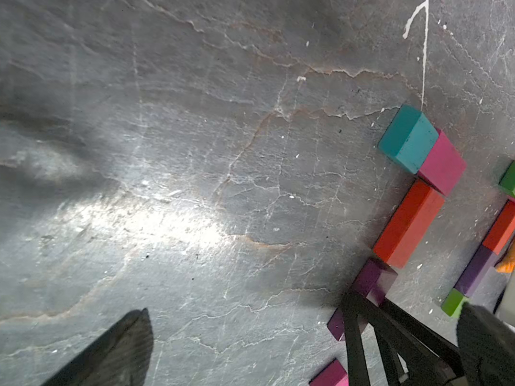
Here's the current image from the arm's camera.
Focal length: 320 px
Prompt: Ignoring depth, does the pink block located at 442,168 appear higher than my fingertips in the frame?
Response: Yes.

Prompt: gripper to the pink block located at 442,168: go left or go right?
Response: Right, that's it.

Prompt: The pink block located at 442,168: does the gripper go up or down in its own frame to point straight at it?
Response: The gripper should go down.

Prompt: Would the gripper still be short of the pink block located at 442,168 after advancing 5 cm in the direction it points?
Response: Yes.

